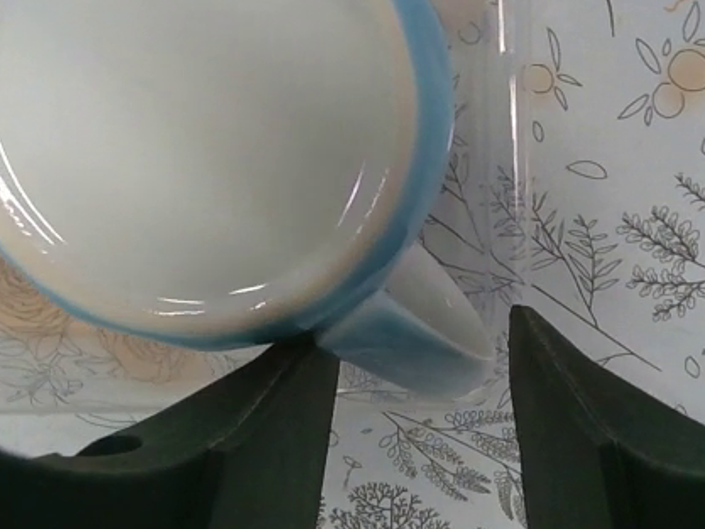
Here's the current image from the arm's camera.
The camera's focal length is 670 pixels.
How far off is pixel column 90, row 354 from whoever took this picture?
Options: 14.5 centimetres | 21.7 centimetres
21.7 centimetres
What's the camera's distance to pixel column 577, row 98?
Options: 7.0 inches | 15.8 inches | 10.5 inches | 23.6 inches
7.0 inches
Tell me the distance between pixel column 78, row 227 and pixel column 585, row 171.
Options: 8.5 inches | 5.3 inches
5.3 inches
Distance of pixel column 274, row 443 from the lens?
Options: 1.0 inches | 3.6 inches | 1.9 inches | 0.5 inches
3.6 inches
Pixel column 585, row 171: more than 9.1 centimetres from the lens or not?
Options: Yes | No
Yes
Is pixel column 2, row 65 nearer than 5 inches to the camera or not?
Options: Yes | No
Yes
